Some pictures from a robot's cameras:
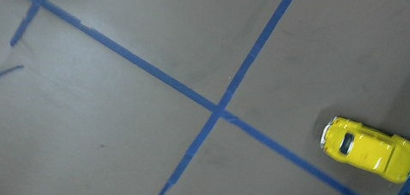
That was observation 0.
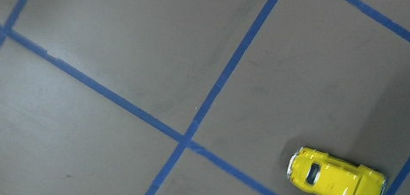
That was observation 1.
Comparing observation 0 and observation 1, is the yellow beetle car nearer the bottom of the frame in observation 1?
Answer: Yes.
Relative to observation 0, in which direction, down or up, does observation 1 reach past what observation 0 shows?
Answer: Up.
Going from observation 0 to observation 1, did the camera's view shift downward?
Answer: No.
